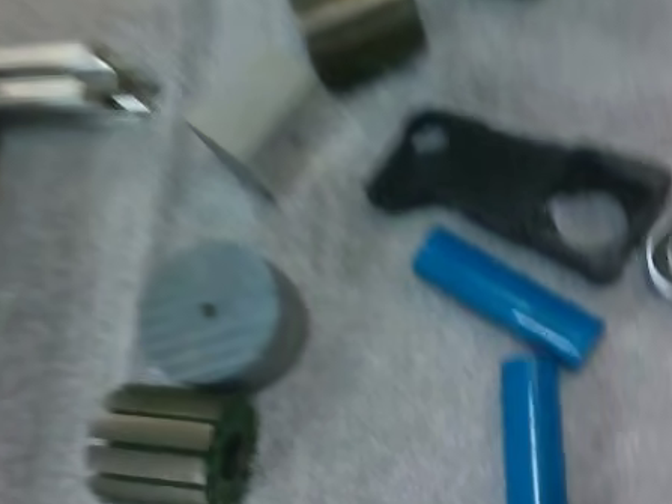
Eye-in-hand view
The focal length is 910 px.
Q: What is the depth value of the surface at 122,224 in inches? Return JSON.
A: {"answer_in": 13.4}
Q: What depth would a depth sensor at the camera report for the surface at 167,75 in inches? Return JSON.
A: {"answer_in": 14.1}
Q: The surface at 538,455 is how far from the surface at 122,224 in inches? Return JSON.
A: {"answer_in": 6.8}
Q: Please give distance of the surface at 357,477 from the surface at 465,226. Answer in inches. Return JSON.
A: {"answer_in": 3.5}
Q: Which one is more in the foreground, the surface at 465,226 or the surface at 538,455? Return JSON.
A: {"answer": "surface at 538,455"}
